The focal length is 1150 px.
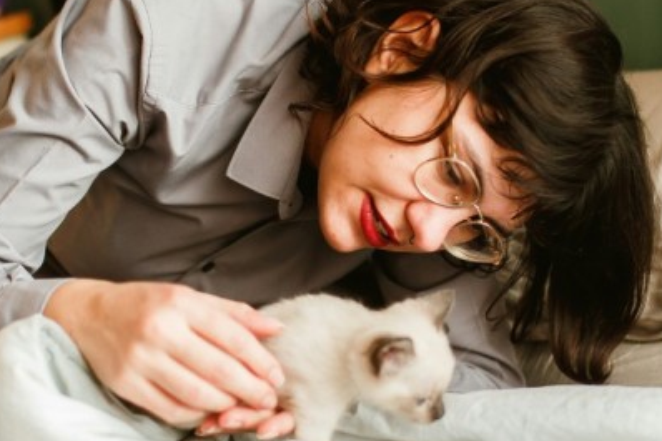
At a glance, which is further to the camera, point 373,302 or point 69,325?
point 373,302

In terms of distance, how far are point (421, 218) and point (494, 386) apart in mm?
309

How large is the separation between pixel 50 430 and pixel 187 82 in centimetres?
45

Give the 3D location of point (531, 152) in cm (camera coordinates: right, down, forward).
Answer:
(18, -6, 106)

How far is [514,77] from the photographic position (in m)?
1.06

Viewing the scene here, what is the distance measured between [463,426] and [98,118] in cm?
46

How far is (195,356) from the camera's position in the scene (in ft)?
2.93

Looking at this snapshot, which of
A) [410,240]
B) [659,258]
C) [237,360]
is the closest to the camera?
[237,360]

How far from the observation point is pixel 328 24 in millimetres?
1212

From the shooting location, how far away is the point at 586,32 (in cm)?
112

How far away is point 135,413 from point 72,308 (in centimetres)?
11

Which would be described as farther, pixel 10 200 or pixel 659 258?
pixel 659 258

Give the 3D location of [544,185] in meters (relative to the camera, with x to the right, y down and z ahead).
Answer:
(0.20, -0.03, 1.09)

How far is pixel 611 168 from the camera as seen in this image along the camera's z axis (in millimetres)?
1152

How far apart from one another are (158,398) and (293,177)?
377 mm

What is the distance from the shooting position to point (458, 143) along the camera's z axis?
1.05m

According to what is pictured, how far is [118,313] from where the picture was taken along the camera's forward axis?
36.4 inches

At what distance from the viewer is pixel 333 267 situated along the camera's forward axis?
4.45ft

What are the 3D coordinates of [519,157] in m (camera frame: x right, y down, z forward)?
(0.18, -0.06, 1.07)

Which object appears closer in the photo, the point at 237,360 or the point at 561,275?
the point at 237,360

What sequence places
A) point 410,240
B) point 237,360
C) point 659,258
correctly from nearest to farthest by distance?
point 237,360
point 410,240
point 659,258

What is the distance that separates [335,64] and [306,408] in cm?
37

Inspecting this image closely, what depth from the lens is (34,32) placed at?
8.02 feet
